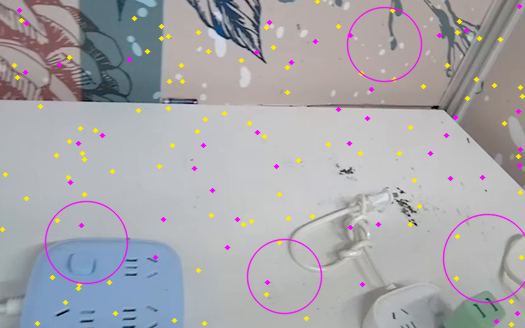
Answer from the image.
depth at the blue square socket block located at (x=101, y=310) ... 31.2 centimeters
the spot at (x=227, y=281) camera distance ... 38.9 centimeters
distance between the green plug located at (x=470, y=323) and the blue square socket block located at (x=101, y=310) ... 27.8 centimeters
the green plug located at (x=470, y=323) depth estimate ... 32.2 centimeters
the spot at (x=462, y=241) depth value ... 51.6 centimeters
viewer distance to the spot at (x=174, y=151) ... 50.8 centimeters
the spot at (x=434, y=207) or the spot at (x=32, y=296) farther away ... The spot at (x=434, y=207)
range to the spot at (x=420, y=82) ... 79.2 centimeters
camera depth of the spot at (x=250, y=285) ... 39.2 centimeters
